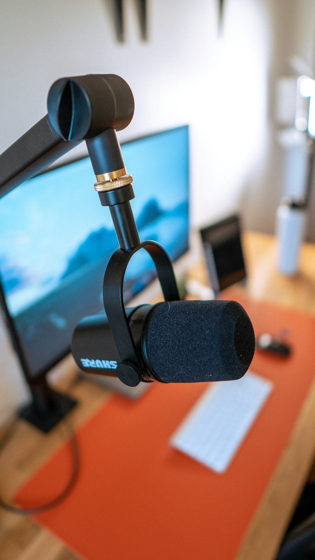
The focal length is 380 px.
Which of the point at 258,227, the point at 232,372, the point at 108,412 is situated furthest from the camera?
the point at 258,227

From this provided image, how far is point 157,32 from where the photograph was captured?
3.49 feet

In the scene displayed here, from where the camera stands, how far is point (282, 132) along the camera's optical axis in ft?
6.45

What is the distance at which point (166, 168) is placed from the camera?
3.40 feet

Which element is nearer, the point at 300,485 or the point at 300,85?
the point at 300,485

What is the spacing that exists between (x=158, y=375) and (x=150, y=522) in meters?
0.53

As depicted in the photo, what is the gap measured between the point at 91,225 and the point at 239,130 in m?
1.09

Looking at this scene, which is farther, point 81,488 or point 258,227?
point 258,227

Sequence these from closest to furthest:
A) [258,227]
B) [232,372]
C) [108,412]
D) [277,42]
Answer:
1. [232,372]
2. [108,412]
3. [277,42]
4. [258,227]

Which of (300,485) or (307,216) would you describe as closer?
(300,485)

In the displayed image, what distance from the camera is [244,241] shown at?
1.67m

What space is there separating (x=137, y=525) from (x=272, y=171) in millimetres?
1794

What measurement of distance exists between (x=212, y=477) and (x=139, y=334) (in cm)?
58

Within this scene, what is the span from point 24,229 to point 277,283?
96cm

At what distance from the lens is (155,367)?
0.30 meters

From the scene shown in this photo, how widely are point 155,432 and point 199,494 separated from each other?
6.9 inches

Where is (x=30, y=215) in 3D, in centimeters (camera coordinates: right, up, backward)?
(-23, 12, -69)

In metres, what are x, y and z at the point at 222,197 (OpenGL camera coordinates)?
(0.28, 0.36, -1.65)

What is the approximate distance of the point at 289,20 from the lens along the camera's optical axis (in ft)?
4.08

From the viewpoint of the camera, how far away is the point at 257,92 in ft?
5.61

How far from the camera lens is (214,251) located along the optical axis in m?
1.20

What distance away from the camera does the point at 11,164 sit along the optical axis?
1.00 ft

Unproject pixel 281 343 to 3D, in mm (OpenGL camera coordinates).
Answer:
(343, -176, -1053)
